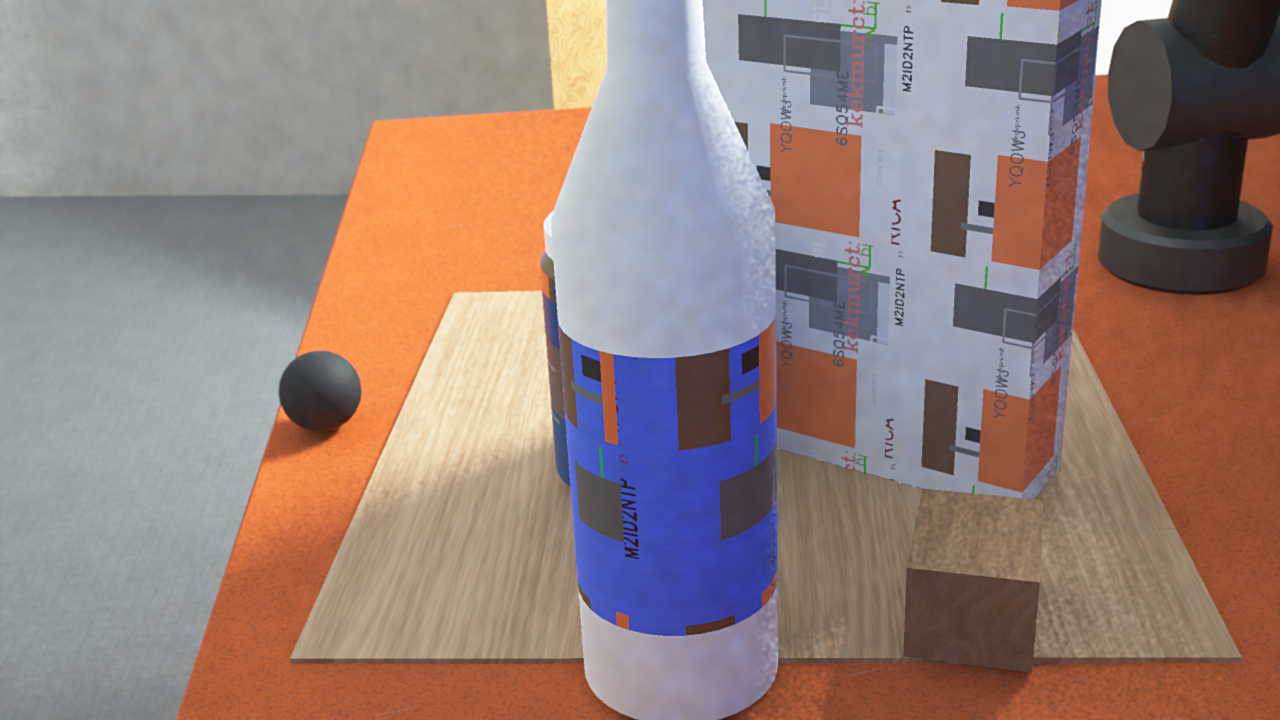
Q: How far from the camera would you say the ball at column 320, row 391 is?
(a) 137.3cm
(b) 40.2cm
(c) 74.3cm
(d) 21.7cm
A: c
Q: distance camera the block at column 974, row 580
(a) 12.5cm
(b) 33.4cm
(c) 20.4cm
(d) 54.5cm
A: d
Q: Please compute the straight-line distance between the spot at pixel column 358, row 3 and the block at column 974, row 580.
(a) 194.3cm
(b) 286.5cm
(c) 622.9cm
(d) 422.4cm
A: b
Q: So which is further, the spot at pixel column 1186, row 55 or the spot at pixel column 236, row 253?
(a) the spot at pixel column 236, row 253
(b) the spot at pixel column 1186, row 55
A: a
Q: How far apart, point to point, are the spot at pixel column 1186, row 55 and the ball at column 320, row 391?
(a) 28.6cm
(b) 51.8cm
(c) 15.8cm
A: b
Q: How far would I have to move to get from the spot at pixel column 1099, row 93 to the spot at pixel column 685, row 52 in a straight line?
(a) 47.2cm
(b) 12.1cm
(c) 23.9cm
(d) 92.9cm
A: d
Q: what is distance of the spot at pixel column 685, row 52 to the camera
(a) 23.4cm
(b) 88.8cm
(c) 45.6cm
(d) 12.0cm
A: c
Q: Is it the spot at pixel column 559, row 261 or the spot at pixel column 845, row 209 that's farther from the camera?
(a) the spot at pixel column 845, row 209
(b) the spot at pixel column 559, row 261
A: a
